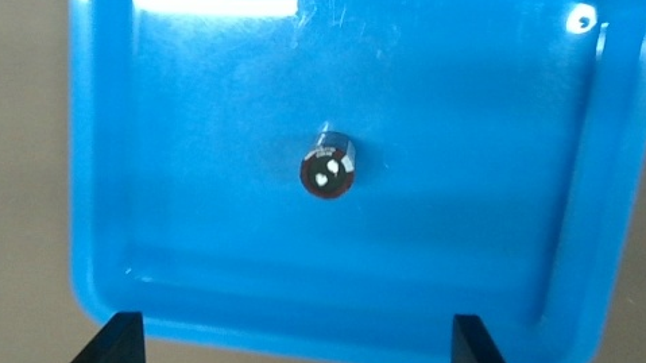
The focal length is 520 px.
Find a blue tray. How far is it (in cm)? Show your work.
Location: (486, 66)
Edges: (72, 112), (638, 172)
Size in the image = sqrt((638 - 72)**2 + (172 - 112)**2) = 569 px
Actual size ~ 33.2 cm
Distance = focal length * actual size / size in the image = 520 * 33.2 / 569 = 30.3 cm
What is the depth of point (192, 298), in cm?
34.9
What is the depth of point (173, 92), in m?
0.330
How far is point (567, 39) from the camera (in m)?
0.312
